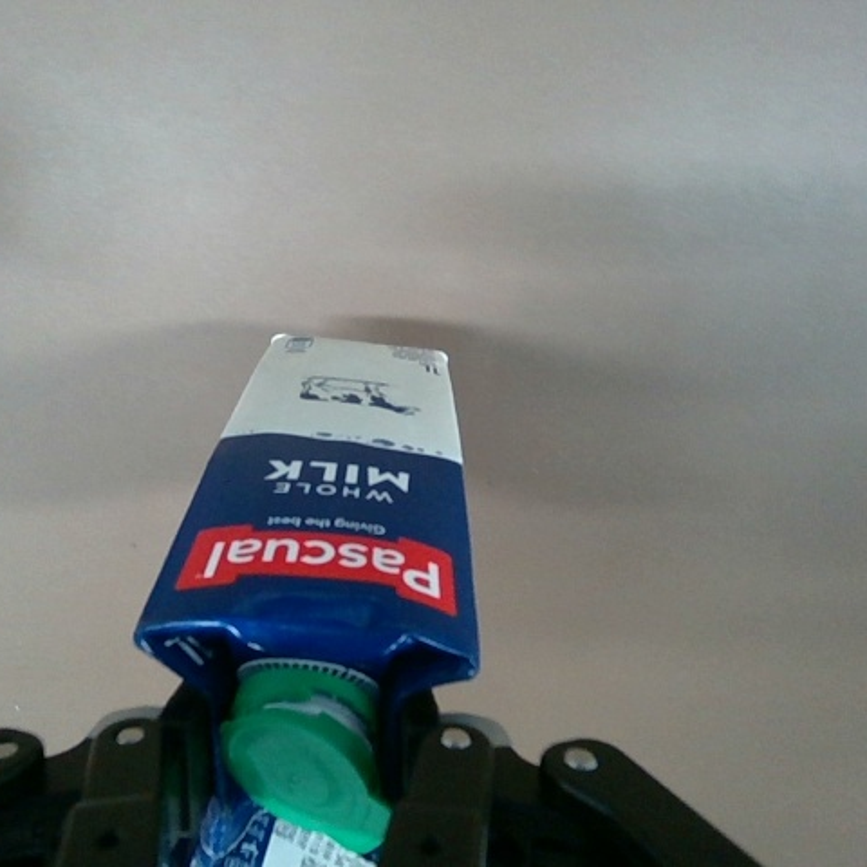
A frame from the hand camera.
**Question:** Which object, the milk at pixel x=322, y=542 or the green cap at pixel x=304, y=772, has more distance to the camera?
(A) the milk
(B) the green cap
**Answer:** A

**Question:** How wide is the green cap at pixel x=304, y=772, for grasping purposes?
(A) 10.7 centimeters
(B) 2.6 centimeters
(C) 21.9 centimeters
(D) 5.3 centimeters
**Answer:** B

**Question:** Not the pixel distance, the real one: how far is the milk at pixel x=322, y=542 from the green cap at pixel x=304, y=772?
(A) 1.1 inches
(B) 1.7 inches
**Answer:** B

